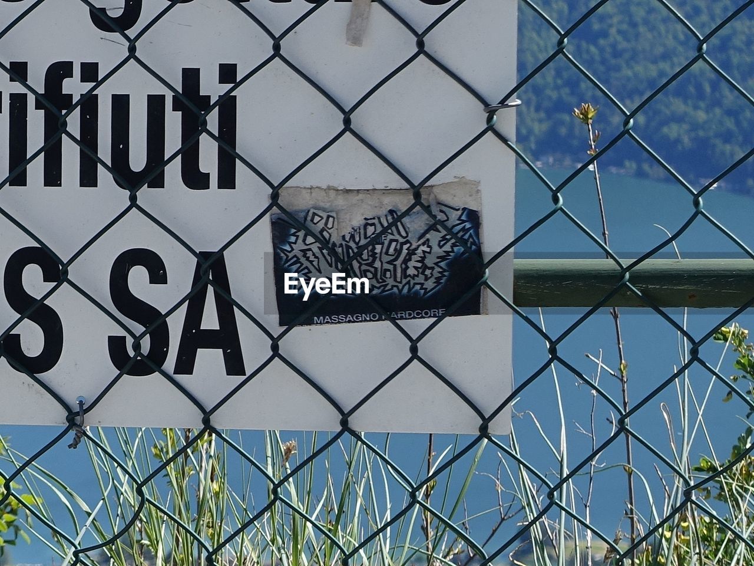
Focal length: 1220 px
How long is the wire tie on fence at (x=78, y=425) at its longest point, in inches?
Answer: 1.0 in
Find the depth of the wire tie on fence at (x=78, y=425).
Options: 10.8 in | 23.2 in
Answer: 23.2 in
